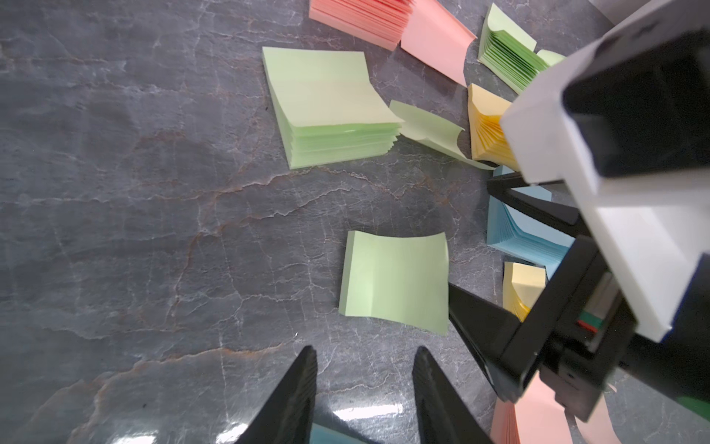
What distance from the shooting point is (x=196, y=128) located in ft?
0.48

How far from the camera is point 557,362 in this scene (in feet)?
0.32

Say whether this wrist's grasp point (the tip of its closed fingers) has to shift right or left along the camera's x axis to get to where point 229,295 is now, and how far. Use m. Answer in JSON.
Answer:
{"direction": "left", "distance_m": 0.074}

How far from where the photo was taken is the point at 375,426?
0.16 m

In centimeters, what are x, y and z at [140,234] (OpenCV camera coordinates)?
(-11.4, 0.7, 12.8)

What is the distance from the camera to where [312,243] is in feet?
0.54

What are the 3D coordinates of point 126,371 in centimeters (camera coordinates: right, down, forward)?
(-11.2, 6.8, 11.8)

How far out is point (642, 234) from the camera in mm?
75

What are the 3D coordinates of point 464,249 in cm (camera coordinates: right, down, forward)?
(9.2, 2.5, 22.0)

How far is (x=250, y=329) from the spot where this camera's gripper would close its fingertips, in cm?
7.9

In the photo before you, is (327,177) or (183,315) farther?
(327,177)

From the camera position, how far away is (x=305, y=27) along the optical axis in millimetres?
188

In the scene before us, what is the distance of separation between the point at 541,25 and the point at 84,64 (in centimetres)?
48.3

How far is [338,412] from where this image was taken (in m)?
0.15

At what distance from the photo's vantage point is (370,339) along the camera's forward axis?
0.561 feet

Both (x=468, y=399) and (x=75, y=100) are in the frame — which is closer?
(x=75, y=100)

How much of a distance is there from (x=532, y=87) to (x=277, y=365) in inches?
6.79

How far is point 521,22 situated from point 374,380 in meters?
0.42

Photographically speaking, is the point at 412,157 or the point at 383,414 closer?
the point at 383,414

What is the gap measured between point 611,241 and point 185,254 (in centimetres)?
18.3

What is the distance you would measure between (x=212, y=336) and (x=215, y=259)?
0.127 ft

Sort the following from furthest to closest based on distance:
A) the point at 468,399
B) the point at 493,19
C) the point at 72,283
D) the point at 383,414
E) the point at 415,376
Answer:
the point at 493,19 > the point at 468,399 > the point at 383,414 > the point at 72,283 > the point at 415,376

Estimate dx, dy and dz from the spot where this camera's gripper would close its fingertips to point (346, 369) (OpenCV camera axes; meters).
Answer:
(-0.009, 0.041, 0.066)

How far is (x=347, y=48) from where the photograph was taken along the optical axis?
201 millimetres

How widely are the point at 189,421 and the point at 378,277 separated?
4.89 inches

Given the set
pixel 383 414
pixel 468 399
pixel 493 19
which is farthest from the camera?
pixel 493 19

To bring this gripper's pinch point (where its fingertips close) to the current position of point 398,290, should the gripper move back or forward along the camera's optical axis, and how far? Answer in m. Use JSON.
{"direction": "forward", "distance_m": 0.068}
